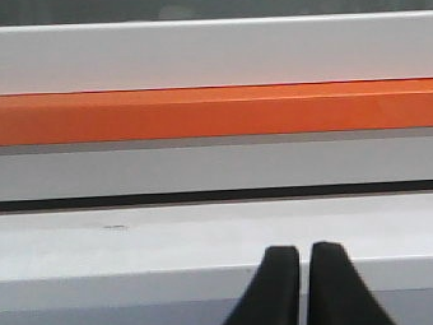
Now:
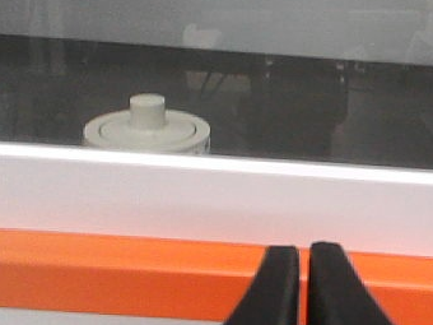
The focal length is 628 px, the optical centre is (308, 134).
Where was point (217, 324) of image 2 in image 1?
[211, 150]
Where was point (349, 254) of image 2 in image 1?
[304, 83]
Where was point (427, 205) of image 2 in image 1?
[357, 38]
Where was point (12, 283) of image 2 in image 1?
[54, 122]
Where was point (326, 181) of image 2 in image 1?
[280, 26]
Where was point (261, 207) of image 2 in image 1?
[234, 53]
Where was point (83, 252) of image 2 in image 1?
[105, 97]
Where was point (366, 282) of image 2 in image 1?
[317, 94]
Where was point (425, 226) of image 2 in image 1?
[358, 54]
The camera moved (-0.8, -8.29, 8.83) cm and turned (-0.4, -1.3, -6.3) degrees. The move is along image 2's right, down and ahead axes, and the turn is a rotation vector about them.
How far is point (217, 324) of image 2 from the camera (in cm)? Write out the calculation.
In image 1: (211, 150)
Lens distortion: small
With the camera's turn undone = (211, 150) rotated by (0.4, 1.3, 6.3) degrees = (225, 136)
Shift in y = 136 - 324 = -188 px
Pixels from centre = 136 - 134 = 2 px
Depth = (focal length * move down - pixels from centre * move ahead) / shift = (628 * (-8.29) - 2 * 8.83) / (-188) = (-5206.12 - 17.66) / (-188) = -5223.78 / (-188) = 27.8 cm
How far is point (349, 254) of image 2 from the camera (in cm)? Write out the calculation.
In image 1: (304, 83)
Lens distortion: small
With the camera's turn undone = (304, 83) rotated by (0.4, 1.3, 6.3) degrees = (324, 79)
Shift in y = 79 - 254 = -175 px
Pixels from centre = 79 - 134 = -55 px
Depth = (focal length * move down - pixels from centre * move ahead) / shift = (628 * (-8.29) - (-55) * 8.83) / (-175) = (-5206.12 - (-485.65)) / (-175) = -4720.47 / (-175) = 27.0 cm
